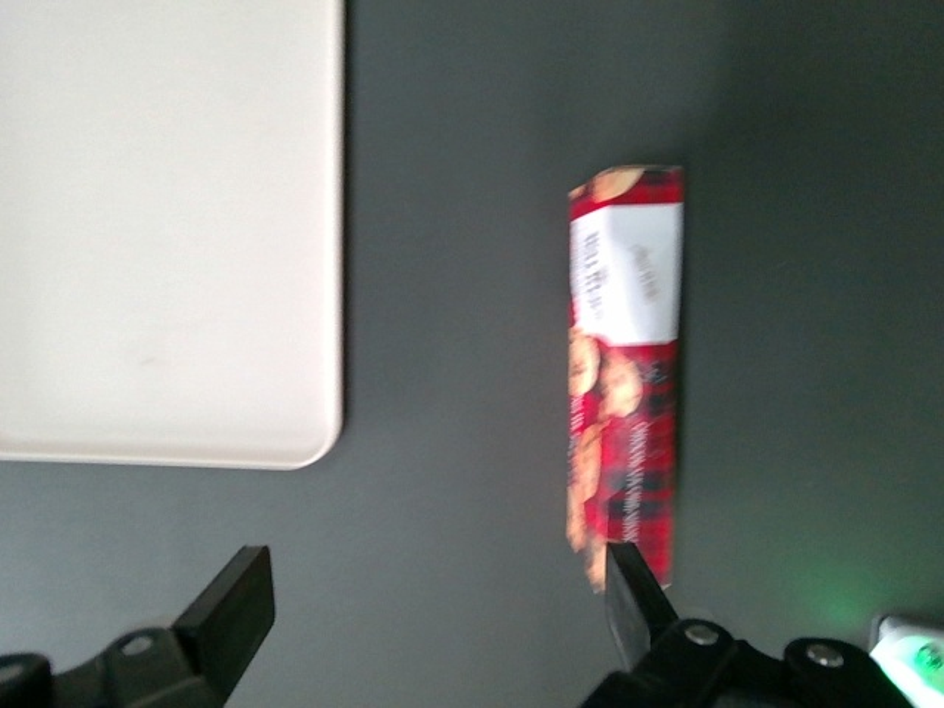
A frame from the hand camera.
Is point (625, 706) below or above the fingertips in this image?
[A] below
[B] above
A
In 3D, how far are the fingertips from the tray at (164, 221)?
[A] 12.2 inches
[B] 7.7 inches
A
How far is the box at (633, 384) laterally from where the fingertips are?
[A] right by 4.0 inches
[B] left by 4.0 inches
A
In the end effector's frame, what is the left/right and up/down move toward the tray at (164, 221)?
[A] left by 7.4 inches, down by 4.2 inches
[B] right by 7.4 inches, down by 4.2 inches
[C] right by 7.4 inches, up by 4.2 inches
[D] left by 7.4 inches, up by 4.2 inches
D
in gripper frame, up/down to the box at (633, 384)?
up by 0.5 inches
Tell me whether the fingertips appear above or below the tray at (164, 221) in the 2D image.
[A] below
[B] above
A
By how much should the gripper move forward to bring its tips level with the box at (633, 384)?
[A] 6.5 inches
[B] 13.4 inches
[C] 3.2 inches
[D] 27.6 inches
A
